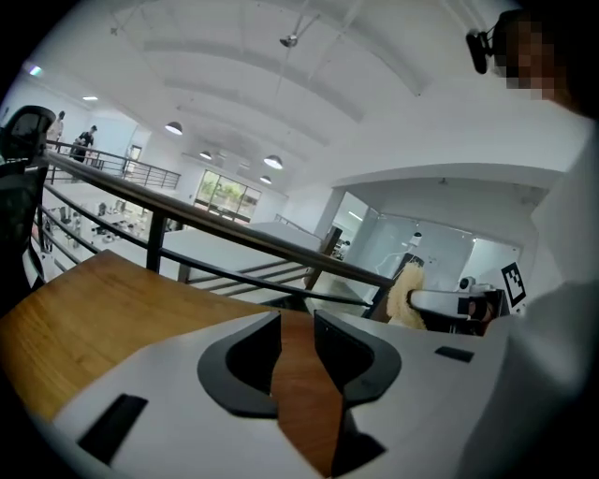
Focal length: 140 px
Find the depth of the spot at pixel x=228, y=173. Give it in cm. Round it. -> I'd estimate 511 cm.
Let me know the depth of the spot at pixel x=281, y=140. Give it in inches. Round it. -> About 163 in.
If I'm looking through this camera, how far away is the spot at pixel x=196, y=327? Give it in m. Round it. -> Roughly 0.33 m from the viewpoint.
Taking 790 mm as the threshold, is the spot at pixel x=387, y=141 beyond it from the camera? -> Yes
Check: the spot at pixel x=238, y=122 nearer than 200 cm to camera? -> No
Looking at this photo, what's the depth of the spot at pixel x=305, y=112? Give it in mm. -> Close to 2737 mm.
